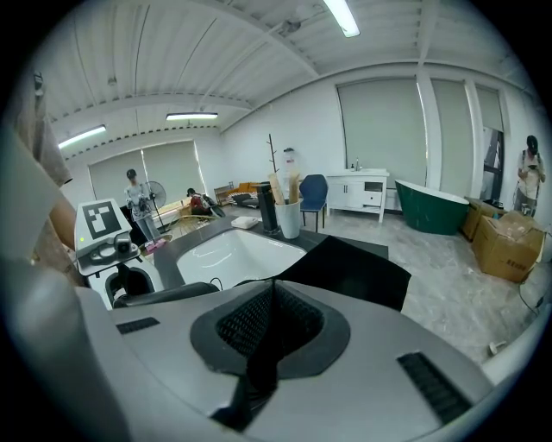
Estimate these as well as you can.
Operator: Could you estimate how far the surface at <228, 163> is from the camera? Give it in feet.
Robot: ~14.9 feet
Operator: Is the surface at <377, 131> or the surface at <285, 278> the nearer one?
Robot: The surface at <285, 278>
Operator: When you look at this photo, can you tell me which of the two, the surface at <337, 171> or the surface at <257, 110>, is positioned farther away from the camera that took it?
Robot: The surface at <257, 110>
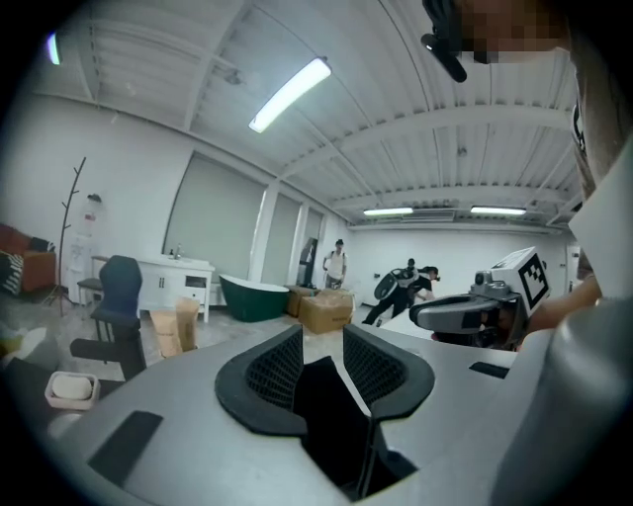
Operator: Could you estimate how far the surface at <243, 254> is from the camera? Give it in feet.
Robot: ~8.9 feet
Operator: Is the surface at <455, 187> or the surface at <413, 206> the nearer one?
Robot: The surface at <455, 187>
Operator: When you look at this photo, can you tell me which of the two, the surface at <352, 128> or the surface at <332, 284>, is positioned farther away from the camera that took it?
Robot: The surface at <332, 284>
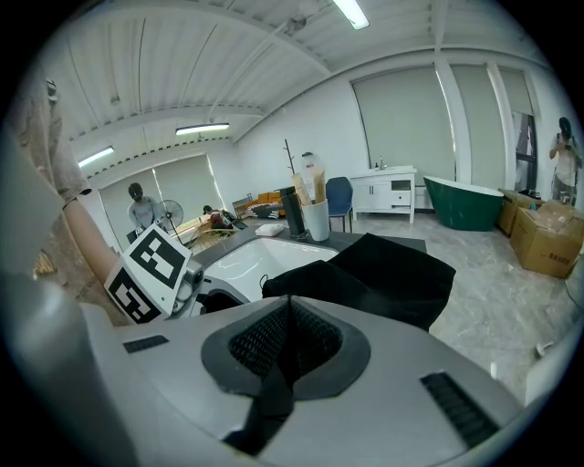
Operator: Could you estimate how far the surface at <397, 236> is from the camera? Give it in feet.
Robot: ~5.1 feet
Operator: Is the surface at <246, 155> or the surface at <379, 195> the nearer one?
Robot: The surface at <379, 195>
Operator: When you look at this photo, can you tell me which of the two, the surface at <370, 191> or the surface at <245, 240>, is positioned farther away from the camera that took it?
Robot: The surface at <370, 191>
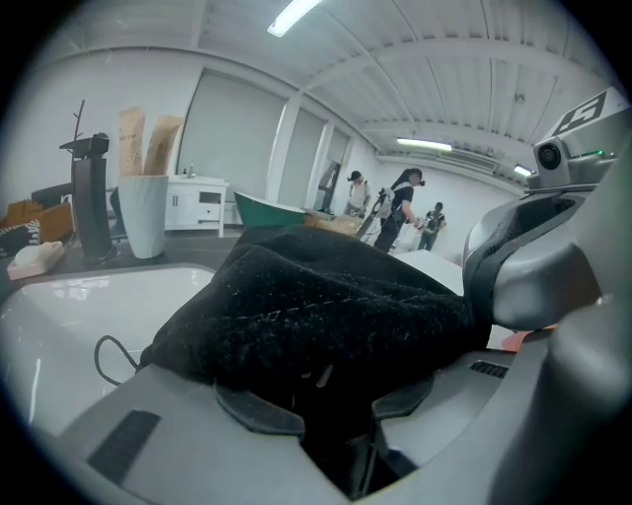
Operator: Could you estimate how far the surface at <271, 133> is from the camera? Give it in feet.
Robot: ~7.3 feet
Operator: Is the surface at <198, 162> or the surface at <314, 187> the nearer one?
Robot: The surface at <198, 162>
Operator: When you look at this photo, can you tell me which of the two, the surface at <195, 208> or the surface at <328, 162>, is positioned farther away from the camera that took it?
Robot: The surface at <328, 162>
